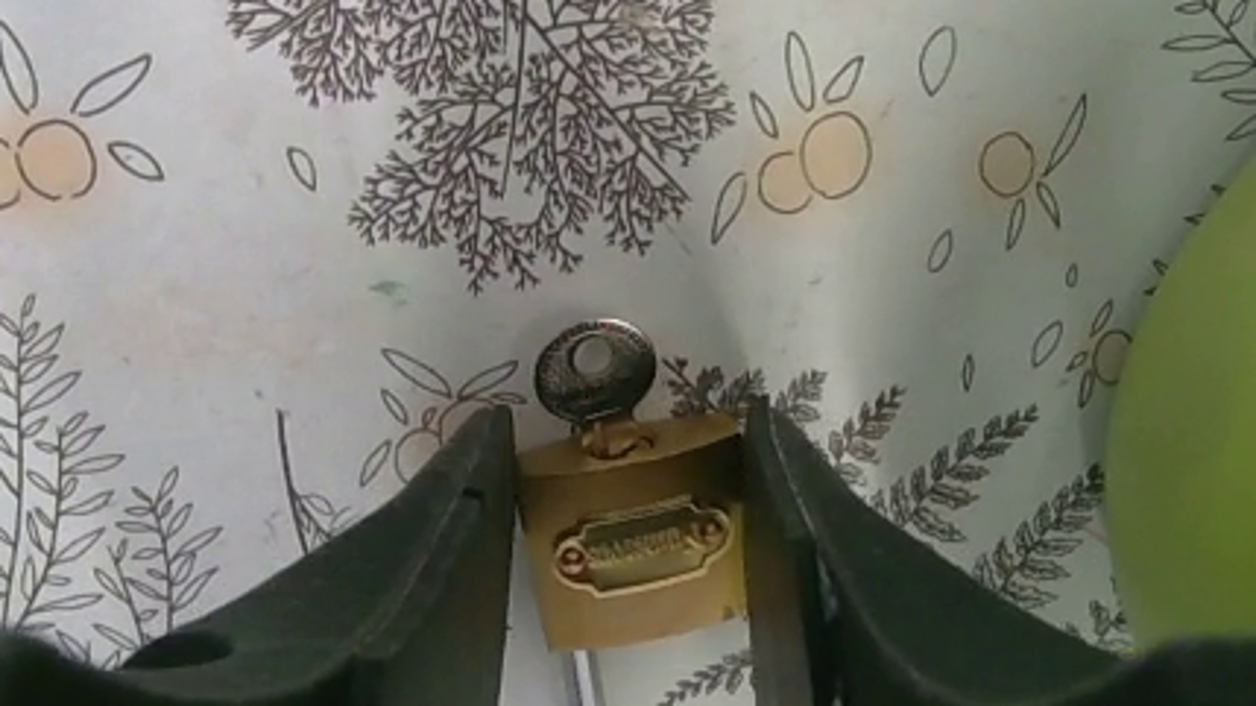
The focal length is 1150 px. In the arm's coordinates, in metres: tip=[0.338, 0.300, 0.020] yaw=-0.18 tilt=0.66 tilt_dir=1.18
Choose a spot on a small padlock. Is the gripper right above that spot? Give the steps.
Small padlock: pixel (630, 514)
Spot straight below the gripper: (631, 433)
Gap right in the image ≈ 0.000 m
Gap up in the image ≈ -0.009 m
Image right, in the arm's axes = (cos(yaw), sin(yaw)) = (cos(-0.18), sin(-0.18)) = (0.984, -0.179)
Image up, in the arm's axes = (-sin(yaw), cos(yaw)) = (0.179, 0.984)
Move = gap right × image right + gap up × image up = 0.000 × (0.984, -0.179) + (-0.009) × (0.179, 0.984) = (-0.002, -0.009) m
Goal = tip + move = (0.338, 0.300) + (-0.002, -0.009) = (0.336, 0.291) m
Length of the move = √((-0.002)² + (-0.009)²) = 0.009 m
Lined up (within 0.02 m)? 0.009 < 0.02, so yes
